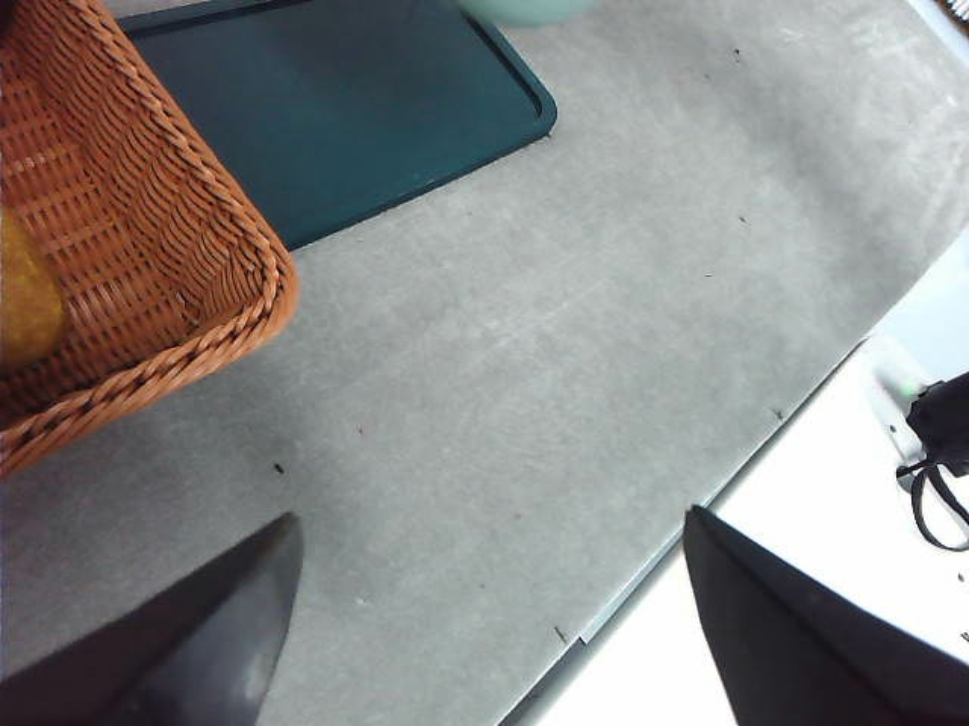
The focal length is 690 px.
<question>What is the depth gap between the gripper fingertips and the wicker basket at pixel <135, 229>, along the approach direction only (cm)? No need to be exact. Answer in a sentence.</question>
<answer>The fingertips would draw level with the wicker basket at pixel <135, 229> after a forward move of 23 centimeters.</answer>
<question>What is the depth gap between the gripper fingertips and the golden fruit at pixel <23, 309>, along the approach direction only (cm)? No need to be exact. Answer in a sentence.</question>
<answer>The fingertips would draw level with the golden fruit at pixel <23, 309> after a forward move of 14 centimeters.</answer>
<question>To aim at the wicker basket at pixel <135, 229>, where should the TCP go, across and up or down (cm)? No need to be exact. Answer in a sentence.</question>
<answer>To face the wicker basket at pixel <135, 229> head-on, the hand should translate 17 centimeters left and 2 centimeters up.</answer>
<question>right shift needed to reach the golden fruit at pixel <23, 309>? (Y/N)</question>
<answer>N.</answer>
